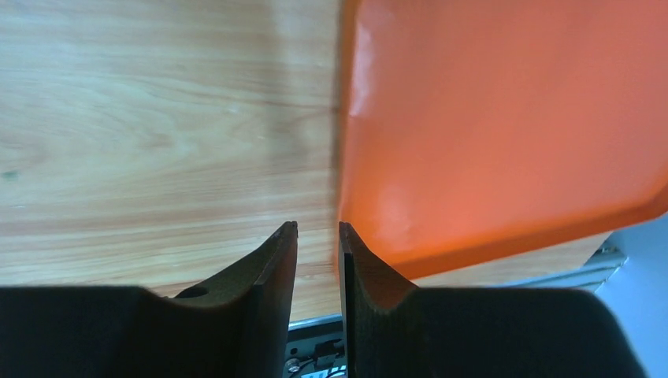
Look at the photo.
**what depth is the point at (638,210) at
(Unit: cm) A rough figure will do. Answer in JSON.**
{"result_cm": 32}

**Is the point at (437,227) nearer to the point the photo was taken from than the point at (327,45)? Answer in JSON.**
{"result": false}

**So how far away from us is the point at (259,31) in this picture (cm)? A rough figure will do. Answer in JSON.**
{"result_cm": 14}

